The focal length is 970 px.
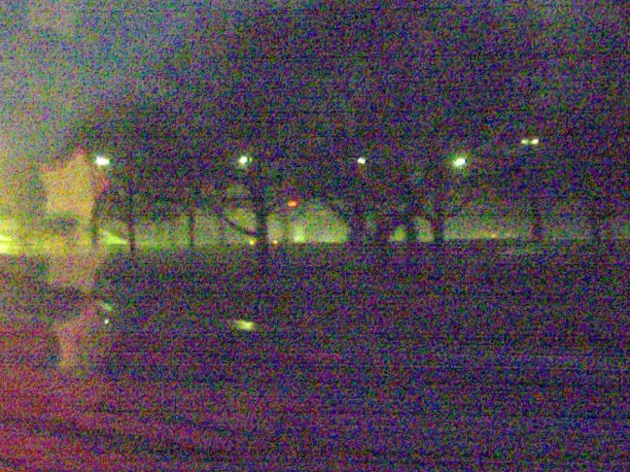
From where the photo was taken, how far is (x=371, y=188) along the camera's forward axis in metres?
34.5

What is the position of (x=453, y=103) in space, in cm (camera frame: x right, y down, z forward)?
(369, -358, 2827)

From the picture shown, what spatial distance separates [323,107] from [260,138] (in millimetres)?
2166

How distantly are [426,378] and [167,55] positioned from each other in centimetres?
3443

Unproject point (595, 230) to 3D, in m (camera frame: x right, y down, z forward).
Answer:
(15.75, -0.28, 60.37)

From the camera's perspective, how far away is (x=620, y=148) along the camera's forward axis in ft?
66.4

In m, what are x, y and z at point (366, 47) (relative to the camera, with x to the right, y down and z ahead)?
(1.51, -5.87, 31.95)

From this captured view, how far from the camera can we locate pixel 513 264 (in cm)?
6559

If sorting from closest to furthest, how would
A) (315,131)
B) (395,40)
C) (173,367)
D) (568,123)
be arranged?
(173,367), (568,123), (315,131), (395,40)

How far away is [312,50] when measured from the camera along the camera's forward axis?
30.0 meters

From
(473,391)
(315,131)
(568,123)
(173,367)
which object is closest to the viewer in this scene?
(473,391)

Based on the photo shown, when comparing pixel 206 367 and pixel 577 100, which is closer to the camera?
pixel 206 367

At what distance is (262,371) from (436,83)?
19.6 metres

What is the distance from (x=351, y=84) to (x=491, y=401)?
2259cm

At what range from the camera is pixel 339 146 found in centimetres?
3109

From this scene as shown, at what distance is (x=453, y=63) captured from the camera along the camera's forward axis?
31.1 metres

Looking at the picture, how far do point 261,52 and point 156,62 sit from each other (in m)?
9.89

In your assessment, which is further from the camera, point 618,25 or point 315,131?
point 315,131

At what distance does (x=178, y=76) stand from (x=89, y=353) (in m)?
31.5

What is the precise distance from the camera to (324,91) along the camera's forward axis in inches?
1167

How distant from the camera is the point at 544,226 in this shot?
4955 cm

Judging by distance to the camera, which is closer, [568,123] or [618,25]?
[618,25]

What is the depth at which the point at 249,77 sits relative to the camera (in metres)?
30.9
